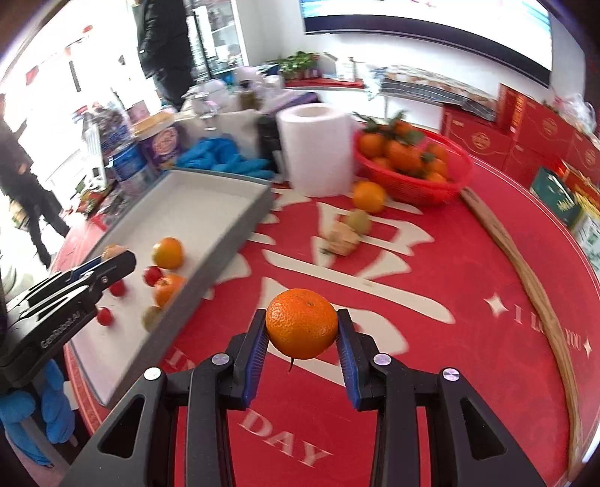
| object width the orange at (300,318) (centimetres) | 3.3 |
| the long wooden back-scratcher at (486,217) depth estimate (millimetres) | 217 |
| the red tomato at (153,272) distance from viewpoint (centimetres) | 20.4 |
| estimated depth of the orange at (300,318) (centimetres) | 10.1 |
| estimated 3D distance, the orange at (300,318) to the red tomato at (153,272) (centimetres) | 18.6 |
